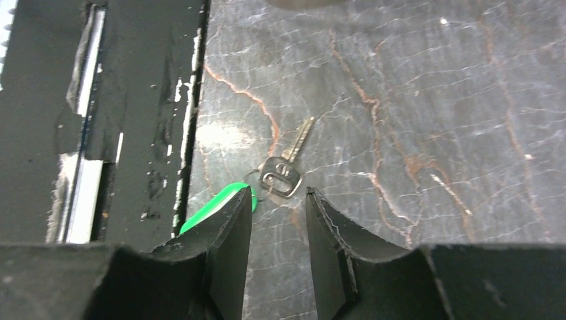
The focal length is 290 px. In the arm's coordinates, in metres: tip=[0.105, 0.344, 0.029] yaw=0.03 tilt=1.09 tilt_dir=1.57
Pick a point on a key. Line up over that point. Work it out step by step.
Key: at (283, 170)
Where the gripper would land: (276, 196)
Offset right in the image ≈ 0.003 m
Offset up in the image ≈ 0.016 m
Image right, in the arm's axes = (cos(yaw), sin(yaw)) = (cos(0.03), sin(0.03)) = (1.000, 0.030)
Image up, in the arm's axes = (-sin(yaw), cos(yaw)) = (-0.030, 1.000)
Move = offset right × image right + offset up × image up = 0.003 × (1.000, 0.030) + 0.016 × (-0.030, 1.000) = (0.003, 0.016) m
New position = tip + move = (0.105, 0.344) + (0.003, 0.016) = (0.108, 0.360) m
Distance to move = √(0.003² + 0.016²) = 0.016 m
Lined up already (within 0.02 m)? 0.016 < 0.02, so yes
